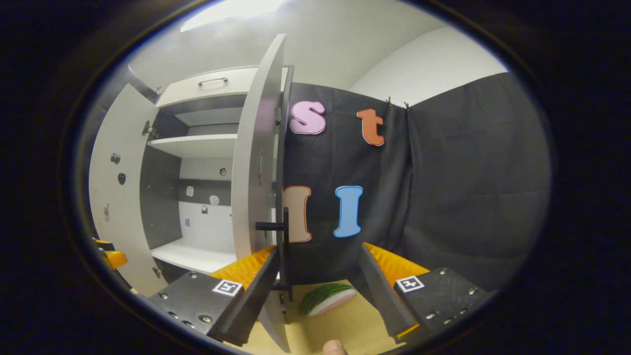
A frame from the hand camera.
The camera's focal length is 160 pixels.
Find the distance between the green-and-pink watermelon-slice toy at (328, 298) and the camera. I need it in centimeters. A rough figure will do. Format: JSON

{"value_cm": 50}

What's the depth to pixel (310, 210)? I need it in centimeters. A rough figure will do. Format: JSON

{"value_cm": 76}

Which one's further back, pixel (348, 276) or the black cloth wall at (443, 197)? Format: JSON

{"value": "pixel (348, 276)"}

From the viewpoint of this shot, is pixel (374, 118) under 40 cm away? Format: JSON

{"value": false}

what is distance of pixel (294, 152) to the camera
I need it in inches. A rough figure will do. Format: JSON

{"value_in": 29}

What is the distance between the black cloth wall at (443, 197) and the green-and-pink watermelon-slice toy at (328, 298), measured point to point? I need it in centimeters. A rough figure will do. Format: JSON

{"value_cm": 79}

